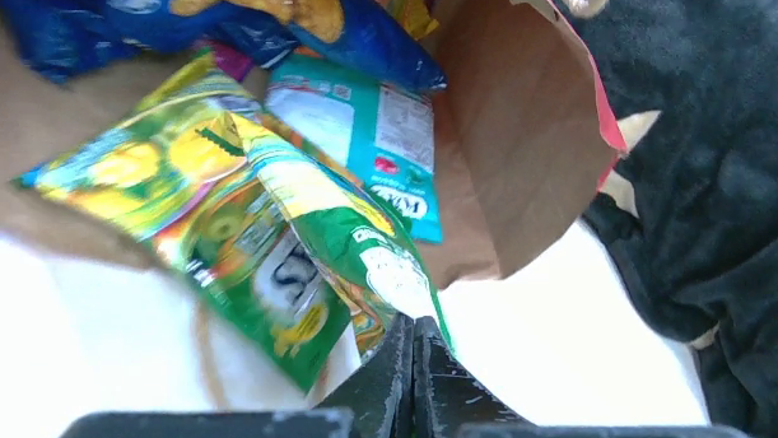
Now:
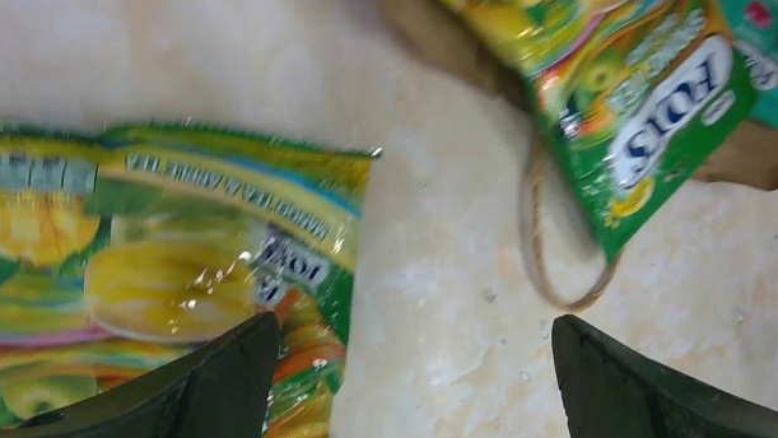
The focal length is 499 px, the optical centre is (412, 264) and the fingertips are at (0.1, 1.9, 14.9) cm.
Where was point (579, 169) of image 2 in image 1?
[232, 308]
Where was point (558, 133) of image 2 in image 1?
[194, 281]
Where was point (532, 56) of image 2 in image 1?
[142, 223]
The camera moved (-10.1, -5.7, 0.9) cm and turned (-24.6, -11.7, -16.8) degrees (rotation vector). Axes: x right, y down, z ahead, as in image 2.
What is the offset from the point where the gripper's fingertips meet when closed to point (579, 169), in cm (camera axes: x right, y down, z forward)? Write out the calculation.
Match in image 1: (232, 308)
Lens distortion: small
Corrected for the turn = (232, 308) rotated by (24.6, 11.7, 16.8) degrees = (359, 51)
Parallax in x = 359 - 579 = -220 px
Pixels from centre = 359 - 412 = -53 px
Depth = (focal length × move right - pixels from centre × move ahead) / parallax = (499 × (-10.1) - (-53) × 0.9) / (-220) = (-5039.9 - (-47.7)) / (-220) = -4992.2 / (-220) = 22.7 cm
Right of the camera = (x - centre x) × depth / focal length = (579 - 412) × 22.7 / 499 = 7.6 cm
Down from the camera = (y - centre y) × depth / focal length = (169 - 264) × 22.7 / 499 = -4.3 cm
Offset = (right, down, depth) - fingertips = (7.6, -4.3, 22.7) - (0.1, 1.9, 14.9) = (7.5, -6.2, 7.8) cm
Between the fingers? no
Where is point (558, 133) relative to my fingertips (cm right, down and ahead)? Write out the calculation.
Match in image 1: (194, 281)
Lens distortion: small
Corrected for the turn = (194, 281) rotated by (24.6, 11.7, 16.8) degrees = (328, 11)
Parallax in x = 328 - 558 = -230 px
Pixels from centre = 328 - 412 = -84 px
Depth = (focal length × move right - pixels from centre × move ahead) / parallax = (499 × (-10.1) - (-84) × 0.9) / (-230) = (-5039.9 - (-75.6)) / (-230) = -4964.3 / (-230) = 21.6 cm
Right of the camera = (x - centre x) × depth / focal length = (558 - 412) × 21.6 / 499 = 6.3 cm
Down from the camera = (y - centre y) × depth / focal length = (133 - 264) × 21.6 / 499 = -5.7 cm
Offset = (right, down, depth) - fingertips = (6.3, -5.7, 21.6) - (0.1, 1.9, 14.9) = (6.2, -7.6, 6.7) cm
Between the fingers? no
